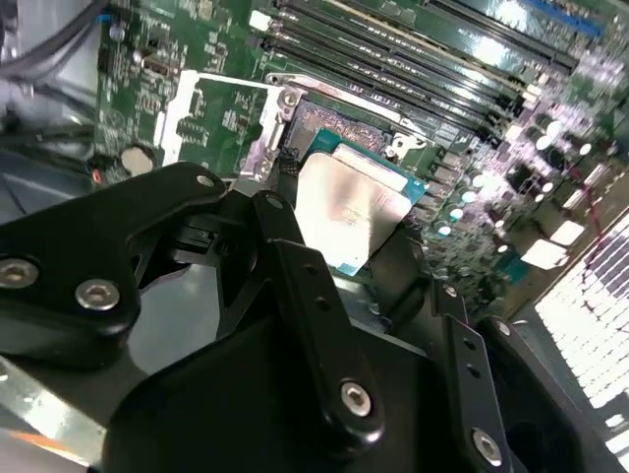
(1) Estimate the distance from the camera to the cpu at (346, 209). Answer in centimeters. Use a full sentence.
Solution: Looking through the camera, the cpu at (346, 209) is about 14.7 centimetres away.
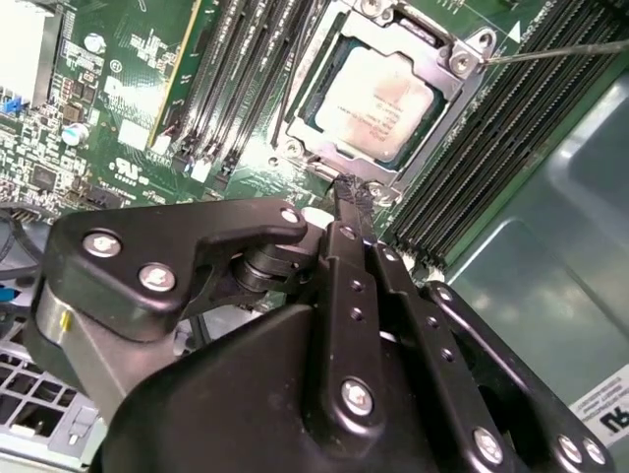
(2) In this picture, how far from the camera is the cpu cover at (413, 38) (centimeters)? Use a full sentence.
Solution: The cpu cover at (413, 38) lies at roughly 16.2 centimetres from the camera.
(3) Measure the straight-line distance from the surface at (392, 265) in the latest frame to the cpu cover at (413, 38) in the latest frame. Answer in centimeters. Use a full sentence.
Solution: The cpu cover at (413, 38) in the latest frame lies at a distance from the surface at (392, 265) in the latest frame of about 10.3 centimetres.
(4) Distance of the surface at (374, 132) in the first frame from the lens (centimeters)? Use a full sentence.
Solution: Relative to the camera, the surface at (374, 132) in the first frame sits at a depth of 23.3 centimetres.
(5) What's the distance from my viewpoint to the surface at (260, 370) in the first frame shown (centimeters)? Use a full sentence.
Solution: From the lens, the surface at (260, 370) in the first frame shown is about 6.7 centimetres away.
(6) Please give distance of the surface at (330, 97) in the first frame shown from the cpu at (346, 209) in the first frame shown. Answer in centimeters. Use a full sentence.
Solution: In the real scene, the surface at (330, 97) in the first frame shown and the cpu at (346, 209) in the first frame shown are separated by 10.3 centimetres, point to point.
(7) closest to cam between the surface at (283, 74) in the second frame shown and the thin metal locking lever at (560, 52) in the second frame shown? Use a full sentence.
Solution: Out of the surface at (283, 74) in the second frame shown and the thin metal locking lever at (560, 52) in the second frame shown, closest to the camera is the thin metal locking lever at (560, 52) in the second frame shown.
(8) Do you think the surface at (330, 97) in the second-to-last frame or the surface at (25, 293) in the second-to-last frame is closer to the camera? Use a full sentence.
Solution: Comparing how far the surface at (330, 97) in the second-to-last frame and the surface at (25, 293) in the second-to-last frame are from the camera, the nearer is the surface at (25, 293) in the second-to-last frame.
